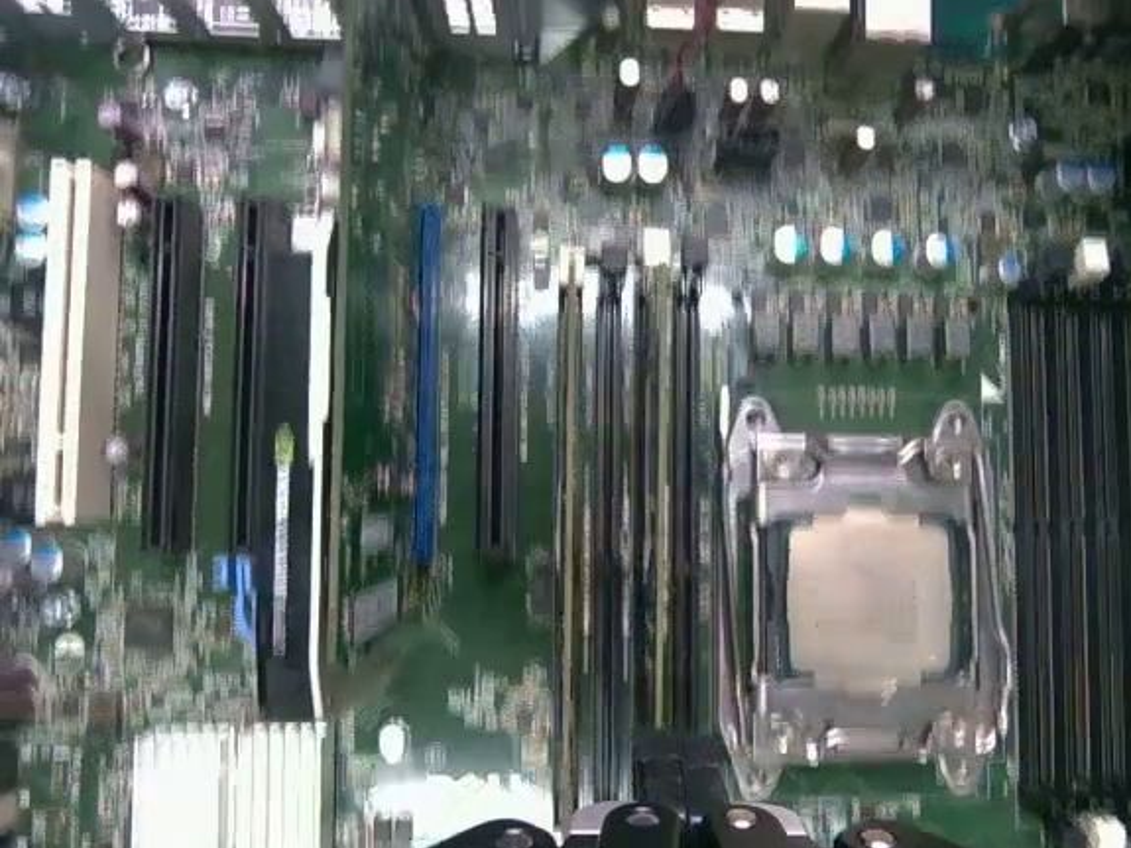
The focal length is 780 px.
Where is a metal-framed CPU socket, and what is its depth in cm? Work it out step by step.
Location: (862, 646)
Opposite edges: (859, 435), (865, 758)
Size in pixels = √((865 - 859)² + (758 - 435)²) = 323 px
True size ≈ 8.4 cm
Distance = focal length · true size / size in pixels = 780 · 8.4 / 323 = 20.3 cm
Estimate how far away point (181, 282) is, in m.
0.195
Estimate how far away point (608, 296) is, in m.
0.202
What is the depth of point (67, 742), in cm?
19.1
